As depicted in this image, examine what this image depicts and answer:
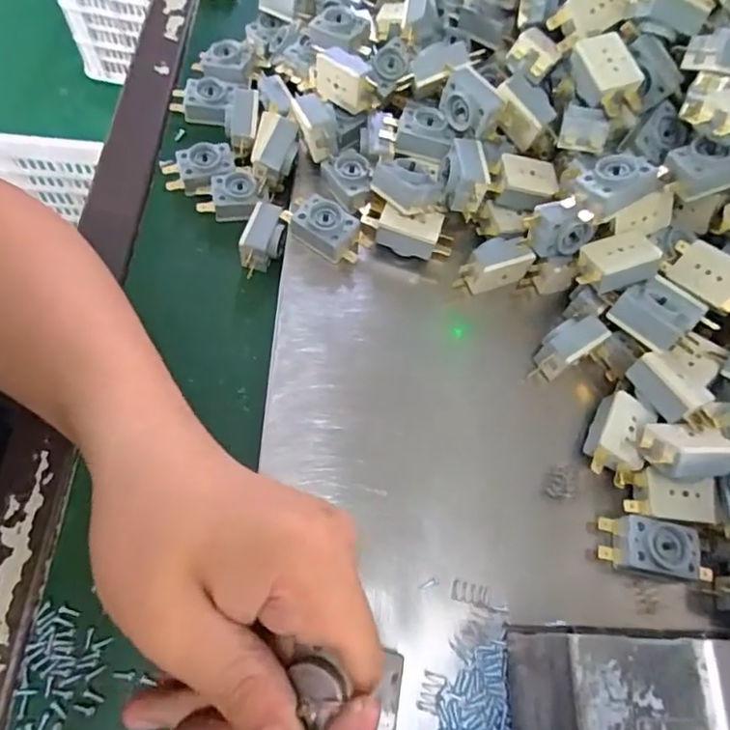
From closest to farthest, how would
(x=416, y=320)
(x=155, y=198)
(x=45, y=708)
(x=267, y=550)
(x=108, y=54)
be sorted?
(x=267, y=550) → (x=45, y=708) → (x=416, y=320) → (x=155, y=198) → (x=108, y=54)

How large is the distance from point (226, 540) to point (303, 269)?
0.701 ft

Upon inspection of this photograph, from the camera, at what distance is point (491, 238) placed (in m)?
0.352

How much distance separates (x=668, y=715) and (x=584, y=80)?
1.076 feet

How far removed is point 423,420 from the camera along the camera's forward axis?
0.322 meters

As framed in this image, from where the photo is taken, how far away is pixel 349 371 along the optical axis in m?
0.327

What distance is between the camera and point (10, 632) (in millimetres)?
275

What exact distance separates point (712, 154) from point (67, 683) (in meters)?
0.434

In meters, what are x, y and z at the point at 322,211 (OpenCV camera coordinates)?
(-0.026, -0.094, 0.348)

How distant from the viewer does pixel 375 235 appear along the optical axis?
0.354 metres

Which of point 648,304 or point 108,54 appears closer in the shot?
point 648,304

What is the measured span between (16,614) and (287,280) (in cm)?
22.6

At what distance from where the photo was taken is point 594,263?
32.7 cm

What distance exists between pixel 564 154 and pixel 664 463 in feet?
0.633

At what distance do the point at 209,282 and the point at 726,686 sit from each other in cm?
33.7

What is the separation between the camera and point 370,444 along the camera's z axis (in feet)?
1.020

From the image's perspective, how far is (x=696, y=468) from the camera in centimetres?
28.5

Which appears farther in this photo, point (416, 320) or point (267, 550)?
point (416, 320)

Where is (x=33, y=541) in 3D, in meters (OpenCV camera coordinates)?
(-0.172, 0.091, 0.293)

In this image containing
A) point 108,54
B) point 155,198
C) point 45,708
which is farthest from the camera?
point 108,54

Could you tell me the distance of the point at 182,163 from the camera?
0.390 metres

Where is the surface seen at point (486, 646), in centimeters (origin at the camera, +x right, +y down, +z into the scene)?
(5.8, 13.6, 27.2)

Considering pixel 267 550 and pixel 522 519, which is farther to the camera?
pixel 522 519
